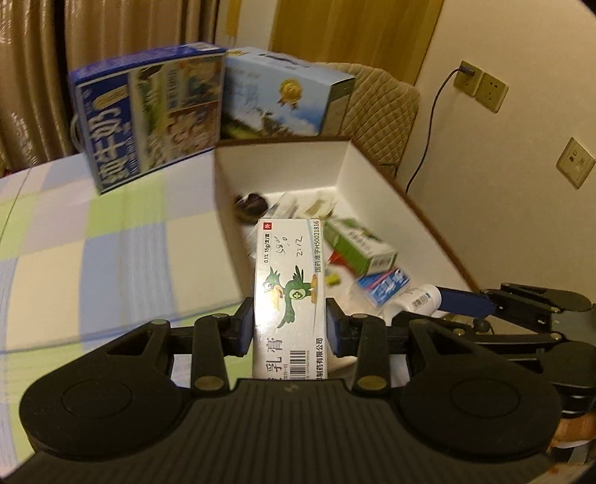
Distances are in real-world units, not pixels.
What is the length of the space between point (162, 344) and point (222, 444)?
0.154 ft

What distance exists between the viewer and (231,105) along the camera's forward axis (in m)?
0.532

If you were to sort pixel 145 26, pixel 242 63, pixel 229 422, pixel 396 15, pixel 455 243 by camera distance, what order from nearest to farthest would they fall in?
pixel 229 422
pixel 242 63
pixel 396 15
pixel 455 243
pixel 145 26

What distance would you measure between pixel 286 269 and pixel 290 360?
0.048m

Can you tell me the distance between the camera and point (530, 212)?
0.524 meters

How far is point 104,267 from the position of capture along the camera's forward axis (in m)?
0.340

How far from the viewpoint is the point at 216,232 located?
1.389 feet

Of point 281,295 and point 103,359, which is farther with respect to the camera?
point 281,295

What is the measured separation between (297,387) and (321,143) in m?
0.446

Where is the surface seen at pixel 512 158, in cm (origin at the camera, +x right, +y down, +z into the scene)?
(57.7, -20.6, 53.5)

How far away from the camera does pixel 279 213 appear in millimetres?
441

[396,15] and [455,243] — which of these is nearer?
[396,15]

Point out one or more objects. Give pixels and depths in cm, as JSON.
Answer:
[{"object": "checked cloth", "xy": [93, 242], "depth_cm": 36.1}, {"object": "green-and-white carton", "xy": [359, 244], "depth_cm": 37.1}, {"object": "blue-and-white pack", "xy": [383, 285], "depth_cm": 36.7}, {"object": "green bird", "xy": [288, 290], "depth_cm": 14.5}, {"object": "open white storage box", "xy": [376, 185], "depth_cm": 43.3}]

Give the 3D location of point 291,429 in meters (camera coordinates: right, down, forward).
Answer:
(0.000, 0.039, 0.046)

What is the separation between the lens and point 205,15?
943 mm

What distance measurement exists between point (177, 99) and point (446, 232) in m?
0.834

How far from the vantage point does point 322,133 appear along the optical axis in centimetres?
49.0

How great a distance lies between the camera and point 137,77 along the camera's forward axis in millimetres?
336
